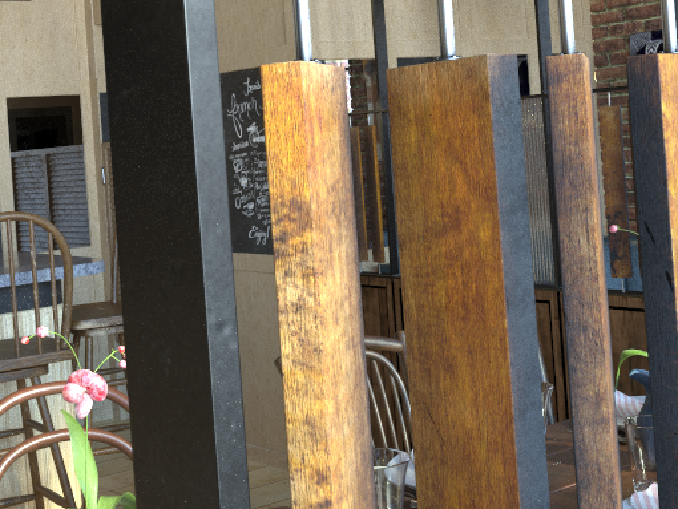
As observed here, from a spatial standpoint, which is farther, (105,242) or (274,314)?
(105,242)

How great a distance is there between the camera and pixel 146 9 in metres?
0.36

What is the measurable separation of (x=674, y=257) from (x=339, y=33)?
420cm

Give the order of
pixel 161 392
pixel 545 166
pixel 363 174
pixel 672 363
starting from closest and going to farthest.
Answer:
pixel 161 392 < pixel 672 363 < pixel 545 166 < pixel 363 174

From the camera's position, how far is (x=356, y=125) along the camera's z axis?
15.5 feet

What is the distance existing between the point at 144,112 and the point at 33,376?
3.29 metres

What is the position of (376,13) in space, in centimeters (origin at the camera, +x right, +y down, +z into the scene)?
(14, -86, 417)

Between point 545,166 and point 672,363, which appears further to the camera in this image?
point 545,166

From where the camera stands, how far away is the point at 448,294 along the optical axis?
0.46 metres

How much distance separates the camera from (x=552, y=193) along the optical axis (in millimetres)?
3685

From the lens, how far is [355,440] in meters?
0.43

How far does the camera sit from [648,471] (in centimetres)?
200

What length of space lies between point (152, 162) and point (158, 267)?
3 centimetres

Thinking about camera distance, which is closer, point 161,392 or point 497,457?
point 161,392

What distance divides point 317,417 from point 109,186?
18.0ft

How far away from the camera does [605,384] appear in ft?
1.59

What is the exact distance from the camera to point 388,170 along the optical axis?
423 centimetres

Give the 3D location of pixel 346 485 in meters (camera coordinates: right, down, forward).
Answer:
(0.00, 0.08, 0.41)

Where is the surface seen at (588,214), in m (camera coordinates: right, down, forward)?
(0.10, -0.02, 0.48)

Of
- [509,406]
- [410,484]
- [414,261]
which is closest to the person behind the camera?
[509,406]

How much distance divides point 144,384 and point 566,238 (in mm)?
189

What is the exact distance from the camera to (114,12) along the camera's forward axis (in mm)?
374

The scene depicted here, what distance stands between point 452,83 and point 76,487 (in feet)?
12.6
